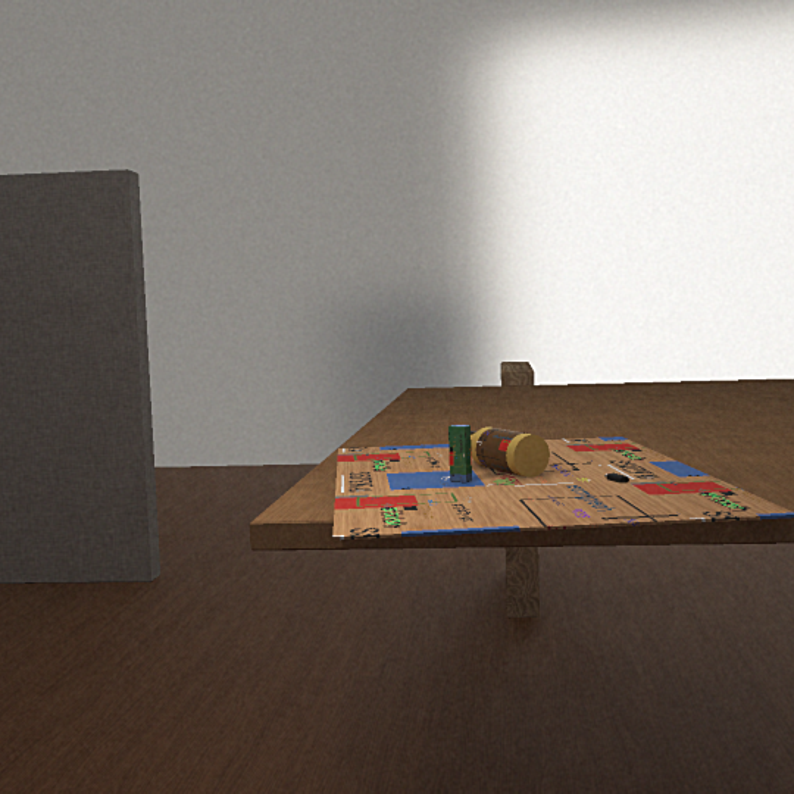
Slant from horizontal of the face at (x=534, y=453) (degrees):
90
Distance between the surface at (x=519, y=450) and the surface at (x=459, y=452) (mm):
66
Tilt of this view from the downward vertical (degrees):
85
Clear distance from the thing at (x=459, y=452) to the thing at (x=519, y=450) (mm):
41
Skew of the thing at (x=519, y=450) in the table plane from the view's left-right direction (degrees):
64
